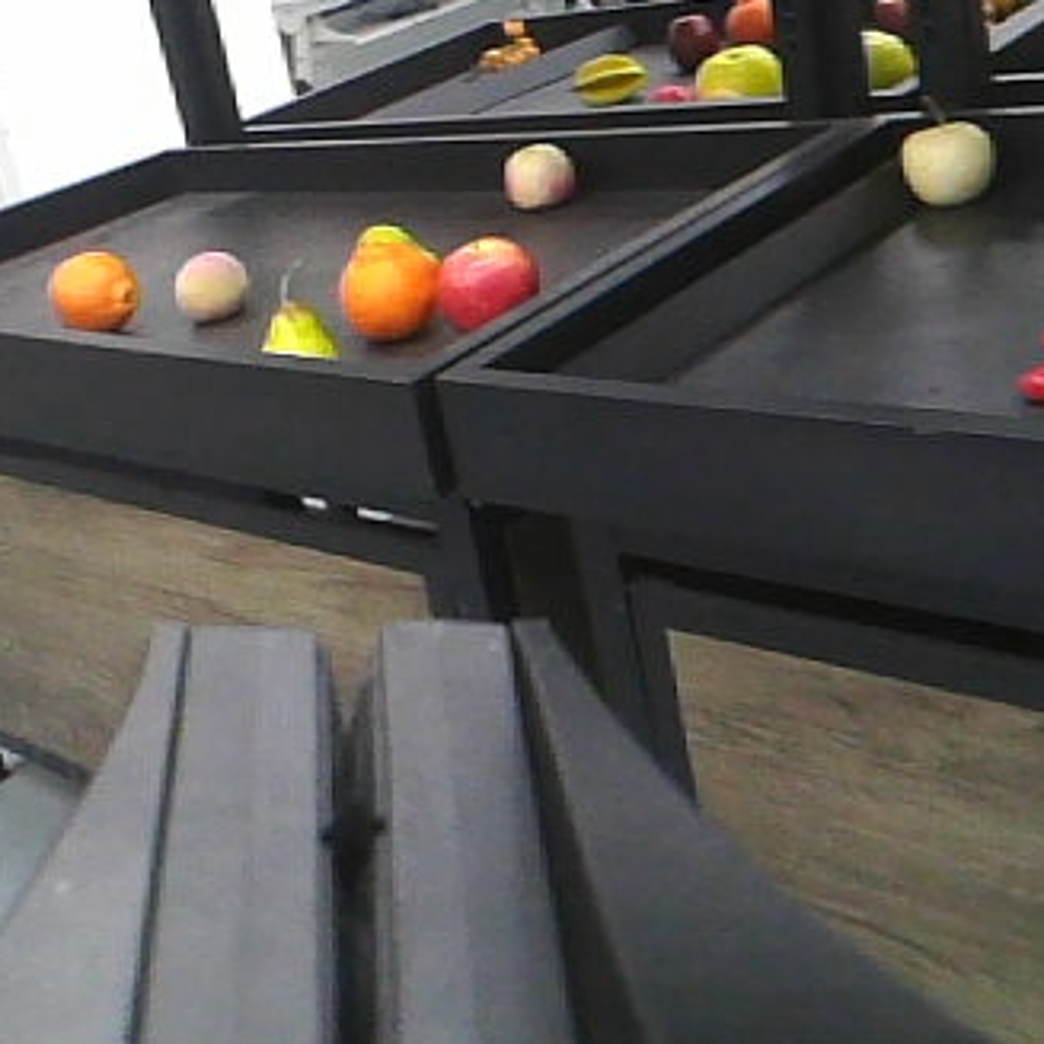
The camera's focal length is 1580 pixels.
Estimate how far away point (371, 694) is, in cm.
11.0
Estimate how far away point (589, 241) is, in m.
1.647
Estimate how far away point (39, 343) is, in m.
1.525
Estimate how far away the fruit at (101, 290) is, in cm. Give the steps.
True span ≈ 9.4 cm
Endpoints: (49, 290), (138, 290)
Apparent span = 138 − 49 = 89 px
Depth = focal length × true span / apparent span = 1580 × 9.4 / 89 = 166.9 cm
